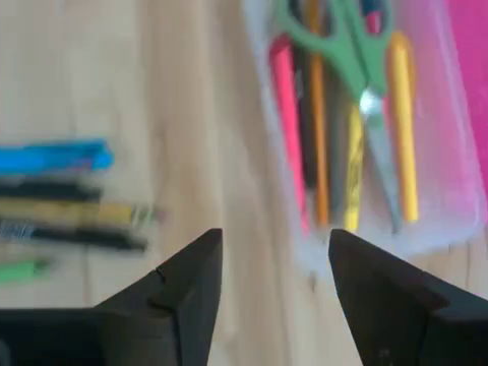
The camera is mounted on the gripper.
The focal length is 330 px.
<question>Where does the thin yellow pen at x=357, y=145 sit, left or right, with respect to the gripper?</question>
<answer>Right</answer>
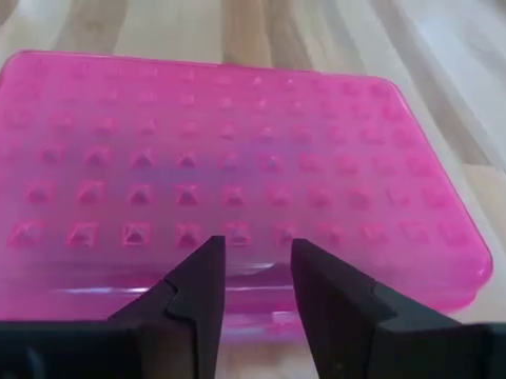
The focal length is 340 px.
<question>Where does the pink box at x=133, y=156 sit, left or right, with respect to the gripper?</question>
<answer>Left</answer>
